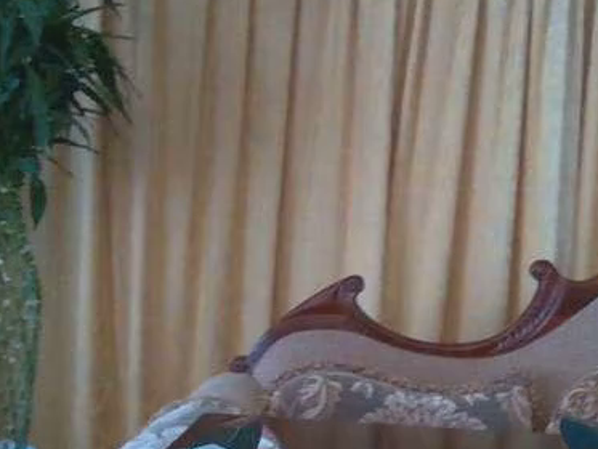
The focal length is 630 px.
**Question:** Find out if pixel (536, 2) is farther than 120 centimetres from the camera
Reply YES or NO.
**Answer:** YES

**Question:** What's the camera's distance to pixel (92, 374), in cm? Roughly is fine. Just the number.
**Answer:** 247

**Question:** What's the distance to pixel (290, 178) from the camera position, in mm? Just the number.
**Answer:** 2427

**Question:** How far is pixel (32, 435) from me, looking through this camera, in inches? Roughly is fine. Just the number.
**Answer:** 98

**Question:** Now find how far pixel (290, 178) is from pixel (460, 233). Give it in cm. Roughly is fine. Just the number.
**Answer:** 67

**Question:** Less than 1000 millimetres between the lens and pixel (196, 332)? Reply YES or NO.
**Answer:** NO

